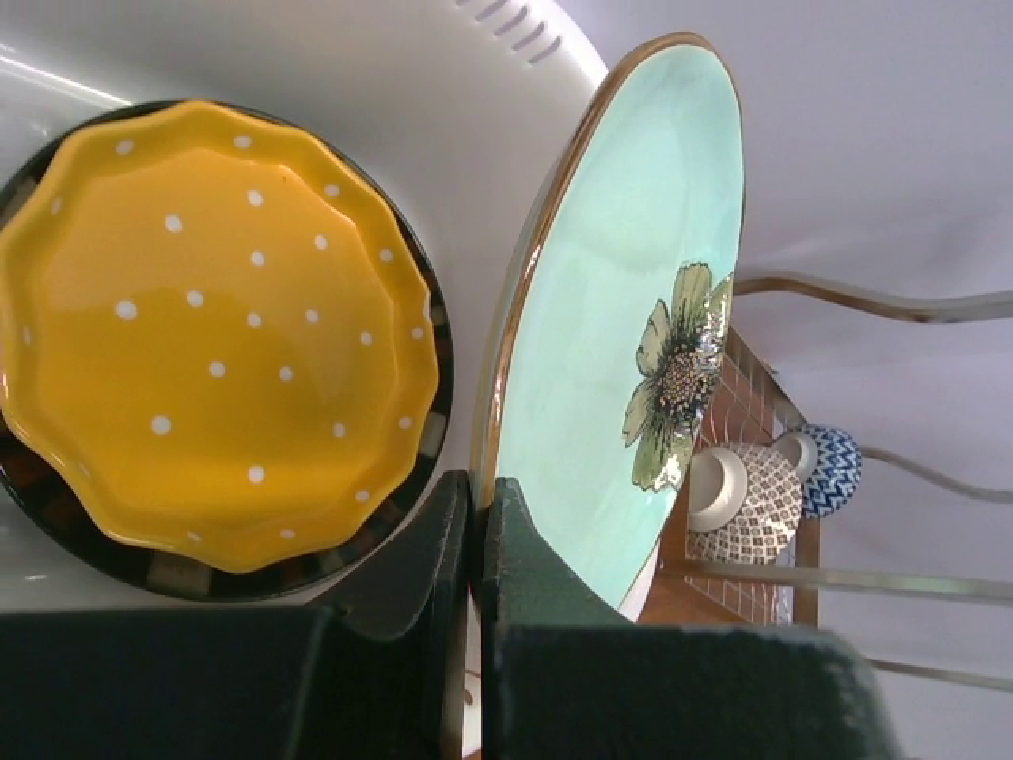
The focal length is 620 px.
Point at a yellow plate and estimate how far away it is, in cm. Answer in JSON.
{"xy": [223, 372], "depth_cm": 25.9}
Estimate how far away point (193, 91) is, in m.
0.27
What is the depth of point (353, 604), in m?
0.07
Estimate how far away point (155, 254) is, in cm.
24.1
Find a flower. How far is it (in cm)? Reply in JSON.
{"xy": [681, 352], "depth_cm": 23.3}
